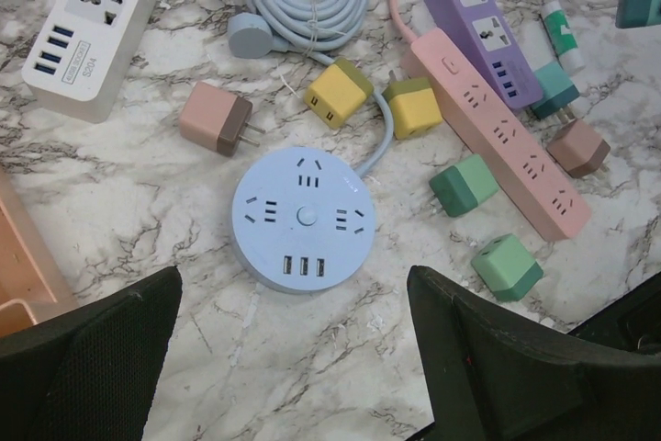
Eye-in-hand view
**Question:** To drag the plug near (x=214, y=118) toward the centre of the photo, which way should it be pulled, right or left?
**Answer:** right

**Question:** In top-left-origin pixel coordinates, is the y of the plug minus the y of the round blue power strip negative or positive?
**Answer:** negative

